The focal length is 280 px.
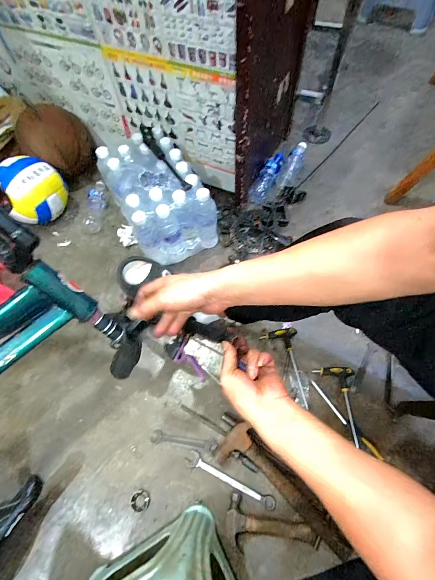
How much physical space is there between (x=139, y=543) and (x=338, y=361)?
24.15 inches

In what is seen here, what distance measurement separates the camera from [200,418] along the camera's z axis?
713 millimetres

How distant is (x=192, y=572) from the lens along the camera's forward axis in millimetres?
449

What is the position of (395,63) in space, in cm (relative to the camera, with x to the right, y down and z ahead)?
(80.6, -102.3, 128.8)

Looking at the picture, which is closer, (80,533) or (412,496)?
(412,496)

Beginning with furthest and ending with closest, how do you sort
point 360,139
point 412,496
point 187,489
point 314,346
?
point 360,139 > point 314,346 > point 187,489 > point 412,496

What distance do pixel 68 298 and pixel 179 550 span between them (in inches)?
18.53

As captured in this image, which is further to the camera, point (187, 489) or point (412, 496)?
point (187, 489)

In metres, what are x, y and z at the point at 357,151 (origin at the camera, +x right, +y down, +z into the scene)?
(0.542, -0.535, 1.101)

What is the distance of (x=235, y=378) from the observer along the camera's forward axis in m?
0.392

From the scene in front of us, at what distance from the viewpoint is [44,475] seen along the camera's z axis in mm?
672

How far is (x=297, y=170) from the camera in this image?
41.11 inches

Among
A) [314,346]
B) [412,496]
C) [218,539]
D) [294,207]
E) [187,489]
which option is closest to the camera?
[412,496]

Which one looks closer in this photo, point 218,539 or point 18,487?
point 218,539

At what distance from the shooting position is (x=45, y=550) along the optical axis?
0.614 meters

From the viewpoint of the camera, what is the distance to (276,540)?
0.611m

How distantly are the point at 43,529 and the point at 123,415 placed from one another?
10.79 inches

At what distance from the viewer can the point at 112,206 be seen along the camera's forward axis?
3.424 feet

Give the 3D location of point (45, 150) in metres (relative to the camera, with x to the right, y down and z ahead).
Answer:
(-0.585, -0.475, 0.970)

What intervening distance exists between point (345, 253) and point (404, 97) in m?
1.370

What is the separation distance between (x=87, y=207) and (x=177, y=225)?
0.466 metres

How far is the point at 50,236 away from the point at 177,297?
32.12 inches

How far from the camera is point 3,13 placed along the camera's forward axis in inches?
31.22
